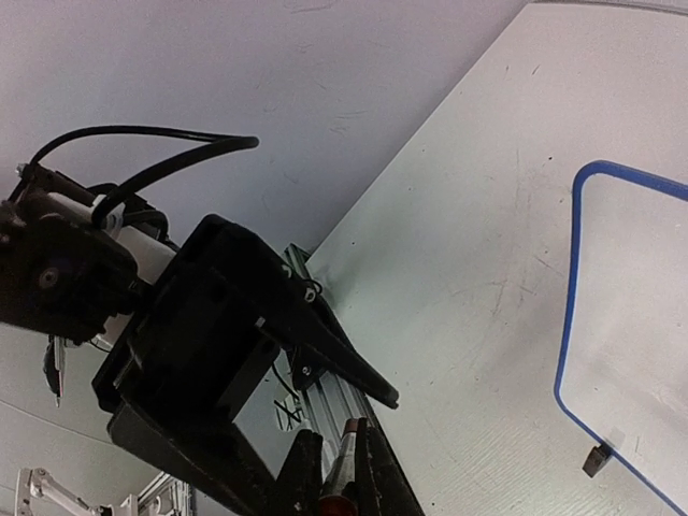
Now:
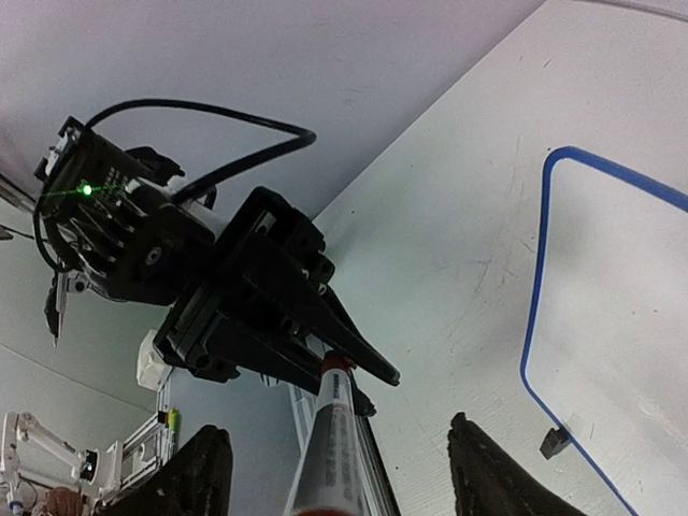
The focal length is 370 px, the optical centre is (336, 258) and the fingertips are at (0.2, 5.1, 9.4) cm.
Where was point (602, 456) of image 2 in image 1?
[649, 467]
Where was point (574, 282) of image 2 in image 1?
[608, 297]
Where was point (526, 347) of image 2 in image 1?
[559, 368]
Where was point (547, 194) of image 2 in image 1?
[579, 209]
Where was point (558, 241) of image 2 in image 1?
[590, 256]
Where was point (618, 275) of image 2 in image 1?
[657, 287]
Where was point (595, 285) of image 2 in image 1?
[631, 298]
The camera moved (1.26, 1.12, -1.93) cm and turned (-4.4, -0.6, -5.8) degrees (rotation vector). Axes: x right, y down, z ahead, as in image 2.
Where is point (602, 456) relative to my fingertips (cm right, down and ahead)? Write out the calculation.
In image 1: (649, 467)
Lens distortion: too large to triangulate
Depth ≈ 19.0 cm
Right of the camera ≈ 19.0 cm
Down from the camera ≈ 14.1 cm
From the fingertips = (right, down, depth) - fingertips = (19.0, 14.1, 19.0) - (0.2, 5.1, 9.4) = (18.8, 9.0, 9.6) cm
Between the fingers? no
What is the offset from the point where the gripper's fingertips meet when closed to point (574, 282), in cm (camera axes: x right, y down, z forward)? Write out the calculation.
In image 1: (608, 297)
Lens distortion: too large to triangulate
Depth ≈ 18.3 cm
Right of the camera ≈ 13.7 cm
Down from the camera ≈ 1.4 cm
From the fingertips = (right, down, depth) - fingertips = (13.7, 1.4, 18.3) - (0.2, 5.1, 9.4) = (13.5, -3.7, 8.9) cm
Between the fingers? no
